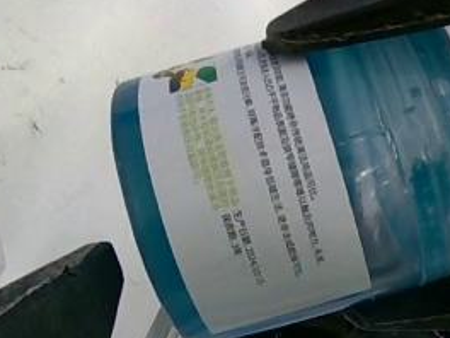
Using top-left origin pixel coordinates, which of the blue-lidded jar at (409, 214) or the blue jar at (398, 101) has the minimum vertical coordinate?
=> The blue jar
Which is safer from a crop that removes the bottom part of the photo, the blue-lidded jar at (409, 214) or the blue jar at (398, 101)?
=> The blue jar
